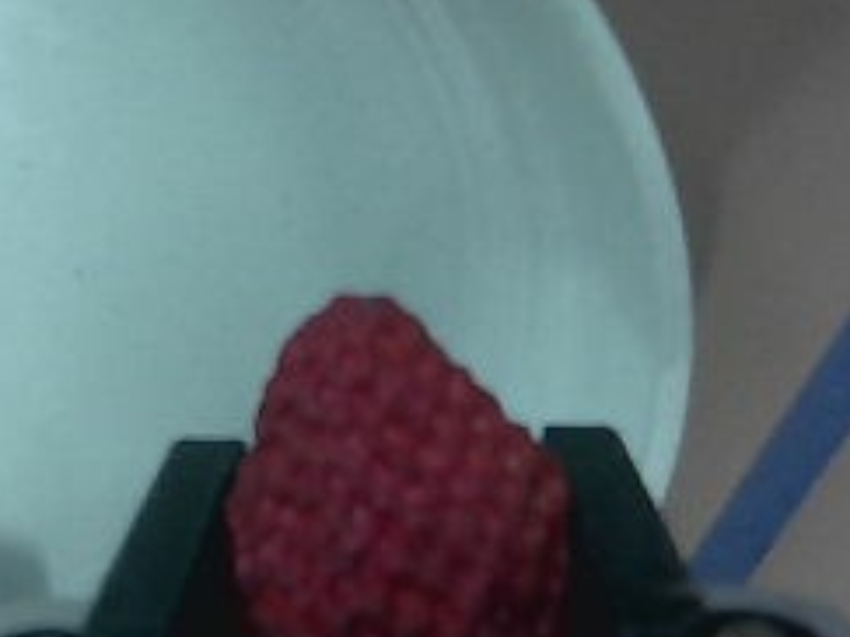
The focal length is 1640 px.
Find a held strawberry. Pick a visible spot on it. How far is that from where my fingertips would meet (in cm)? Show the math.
Where the fingertips would meet: at (387, 523), depth ≈ 15.9 cm
Held strawberry: at (400, 519), depth ≈ 12.2 cm
Ahead = object depth - fingertip depth = 12.2 - 15.9 = -3.7 cm
Right of the fingertips ≈ -0.2 cm
Down from the fingertips ≈ -0.9 cm
Straight-line distance = √(ahead² + right² + down²) = √((-3.7)² + (-0.2)² + (-0.9)²) = 3.8 cm
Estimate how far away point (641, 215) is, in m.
0.170
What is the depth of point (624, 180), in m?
0.169
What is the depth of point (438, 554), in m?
0.122
